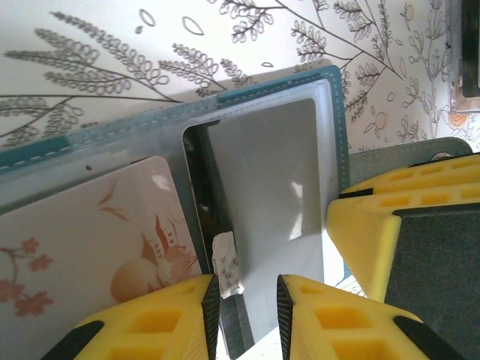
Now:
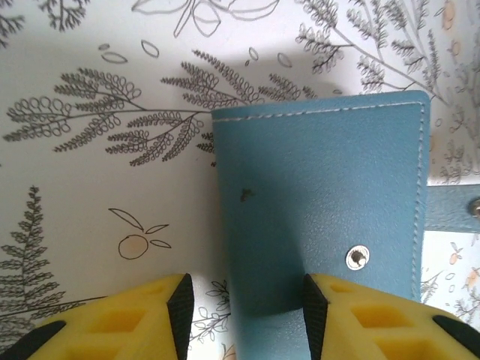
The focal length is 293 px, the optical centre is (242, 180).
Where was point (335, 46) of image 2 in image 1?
[262, 8]
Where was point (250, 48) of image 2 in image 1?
[142, 10]
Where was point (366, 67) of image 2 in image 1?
[303, 34]
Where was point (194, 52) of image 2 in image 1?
[55, 14]
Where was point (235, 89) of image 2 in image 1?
[125, 65]
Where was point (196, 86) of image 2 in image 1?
[64, 62]
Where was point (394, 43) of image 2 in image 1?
[336, 6]
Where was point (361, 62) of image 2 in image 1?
[296, 28]
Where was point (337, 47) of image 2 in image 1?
[265, 9]
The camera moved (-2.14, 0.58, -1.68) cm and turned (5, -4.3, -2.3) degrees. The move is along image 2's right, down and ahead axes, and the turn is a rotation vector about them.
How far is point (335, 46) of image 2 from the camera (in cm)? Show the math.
Same point in image 1: (262, 8)
Lens distortion: small
Without the rotation = (262, 8) rotated by (-5, 4.3, 2.3) degrees = (289, 41)
Parallax in x = 289 - 335 = -46 px
Pixels from centre = 289 - 242 = 47 px
Depth = (focal length · move right - pixels from centre · move ahead) / parallax = (293 · (-2.14) - 47 · (-1.68)) / (-46) = (-627.02 - (-78.96)) / (-46) = -548.06 / (-46) = 11.9 cm
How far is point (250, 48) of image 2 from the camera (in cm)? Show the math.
Same point in image 1: (142, 10)
Lens distortion: small
Without the rotation = (142, 10) rotated by (-5, 4.3, 2.3) degrees = (176, 43)
Parallax in x = 176 - 250 = -74 px
Pixels from centre = 176 - 242 = -66 px
Depth = (focal length · move right - pixels from centre · move ahead) / parallax = (293 · (-2.14) - (-66) · (-1.68)) / (-74) = (-627.02 - 110.88) / (-74) = -737.9 / (-74) = 10.0 cm
